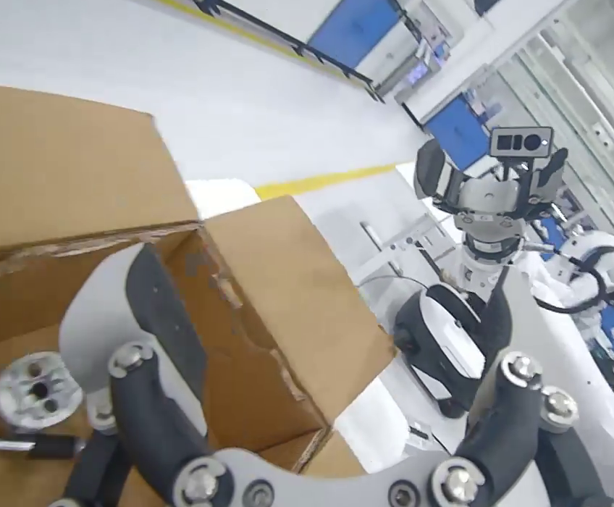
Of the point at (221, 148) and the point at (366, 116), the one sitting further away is the point at (366, 116).
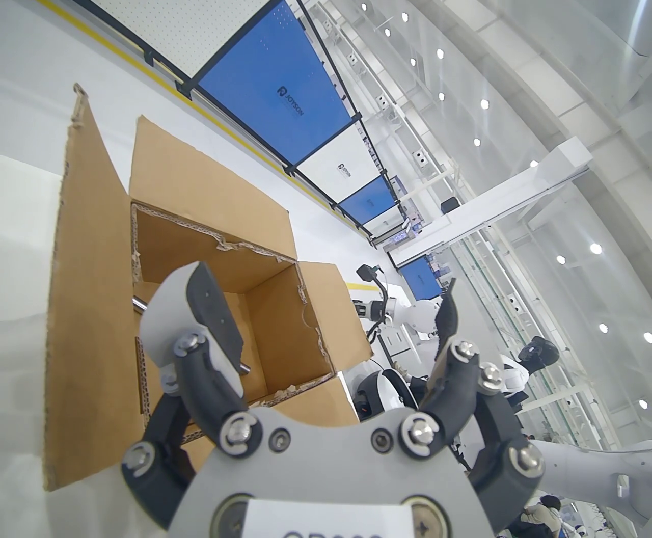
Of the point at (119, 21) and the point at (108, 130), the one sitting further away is the point at (119, 21).
